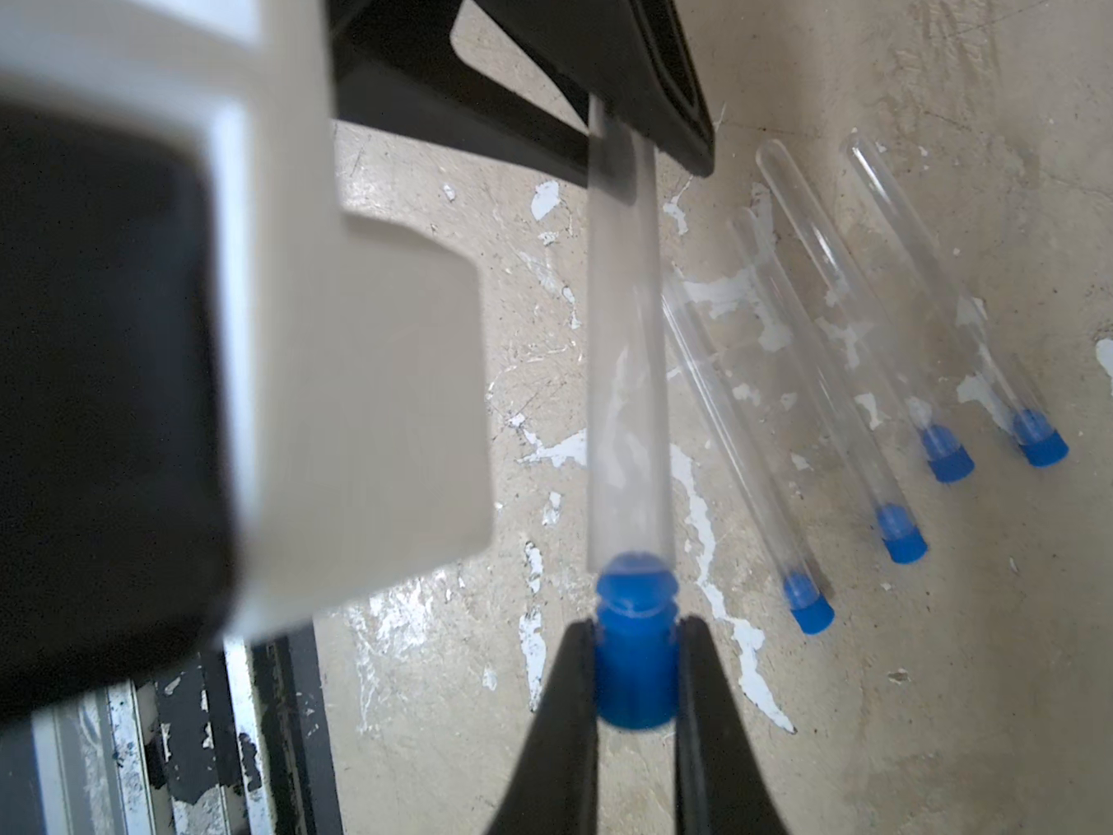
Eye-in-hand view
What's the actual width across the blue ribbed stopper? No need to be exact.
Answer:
13mm
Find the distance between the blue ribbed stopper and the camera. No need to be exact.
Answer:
85mm
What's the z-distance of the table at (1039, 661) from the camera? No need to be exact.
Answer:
252mm
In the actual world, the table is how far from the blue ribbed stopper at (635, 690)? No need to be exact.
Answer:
265mm
